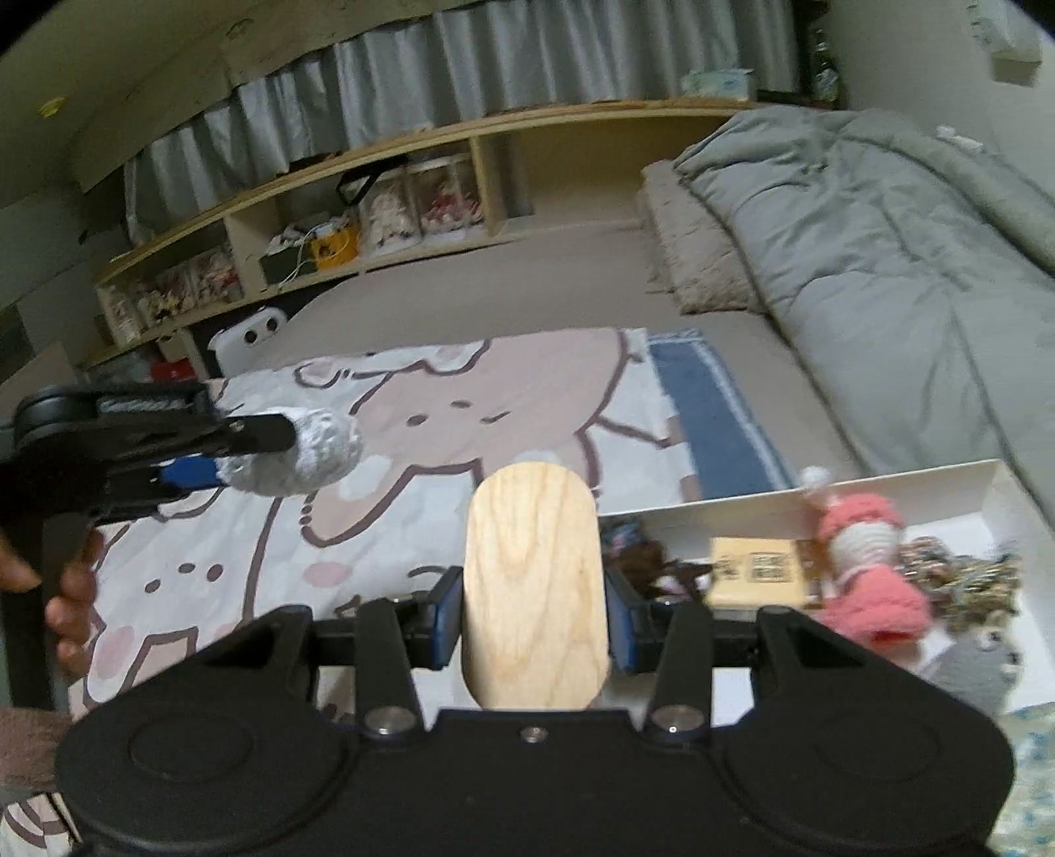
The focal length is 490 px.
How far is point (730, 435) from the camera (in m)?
0.42
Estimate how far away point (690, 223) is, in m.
0.71
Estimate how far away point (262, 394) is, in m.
0.62
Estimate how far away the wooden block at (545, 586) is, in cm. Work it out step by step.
Actual size ≈ 3.6 cm
Edge pixels: (464, 586), (602, 586)
Apparent size = 602 - 464 = 138 px
Depth = focal length · actual size / apparent size = 490 · 3.6 / 138 = 12.8 cm
